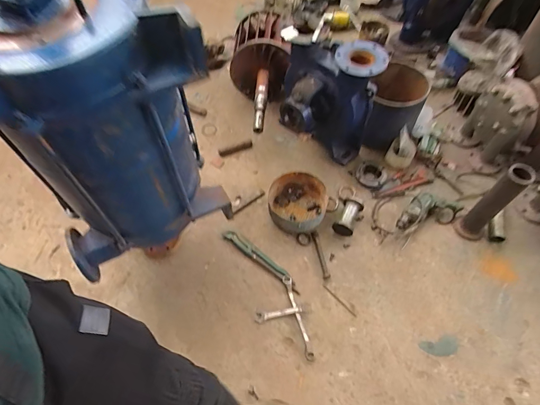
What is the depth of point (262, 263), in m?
1.425
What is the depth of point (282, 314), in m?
1.336
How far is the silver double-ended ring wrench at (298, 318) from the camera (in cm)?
133.4
